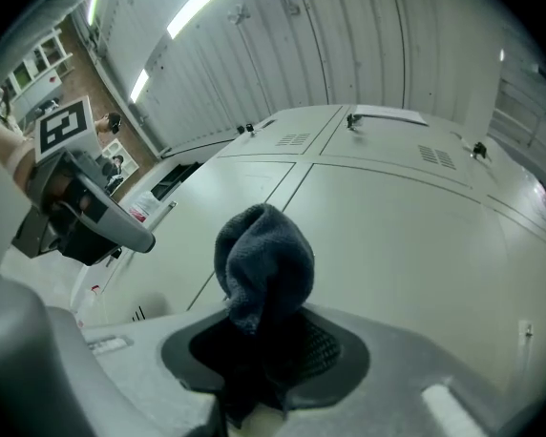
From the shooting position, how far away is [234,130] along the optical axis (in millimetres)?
2167

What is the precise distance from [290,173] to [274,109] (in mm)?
1905

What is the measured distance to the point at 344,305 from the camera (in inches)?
3.69

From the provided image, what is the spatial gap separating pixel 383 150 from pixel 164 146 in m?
5.420

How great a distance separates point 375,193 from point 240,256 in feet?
0.557

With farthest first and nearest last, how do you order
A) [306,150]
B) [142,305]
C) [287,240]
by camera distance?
[306,150], [142,305], [287,240]

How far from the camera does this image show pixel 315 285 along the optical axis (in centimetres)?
11.0

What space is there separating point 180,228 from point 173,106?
3587 mm

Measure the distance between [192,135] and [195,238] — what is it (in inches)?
141.67

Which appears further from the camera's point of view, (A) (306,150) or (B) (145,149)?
(B) (145,149)

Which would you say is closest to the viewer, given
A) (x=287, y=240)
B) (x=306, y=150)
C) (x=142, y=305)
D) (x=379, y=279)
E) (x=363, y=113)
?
(x=287, y=240)

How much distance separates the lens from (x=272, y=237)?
7.5cm

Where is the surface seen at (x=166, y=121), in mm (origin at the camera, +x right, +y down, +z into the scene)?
(-2540, -2401, 2663)

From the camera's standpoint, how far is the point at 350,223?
0.138 metres

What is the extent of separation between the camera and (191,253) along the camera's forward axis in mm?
172

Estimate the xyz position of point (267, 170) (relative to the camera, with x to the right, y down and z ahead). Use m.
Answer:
(-0.009, -0.085, 0.250)

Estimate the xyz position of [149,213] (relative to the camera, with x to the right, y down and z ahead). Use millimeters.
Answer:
(-1123, -64, 1070)

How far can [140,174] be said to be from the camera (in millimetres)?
3216

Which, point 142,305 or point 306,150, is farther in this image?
point 306,150

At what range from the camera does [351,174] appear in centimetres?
18.6

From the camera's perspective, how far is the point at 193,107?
2072 millimetres

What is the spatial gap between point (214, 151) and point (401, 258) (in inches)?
113.65

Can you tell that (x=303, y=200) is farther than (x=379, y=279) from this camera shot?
Yes
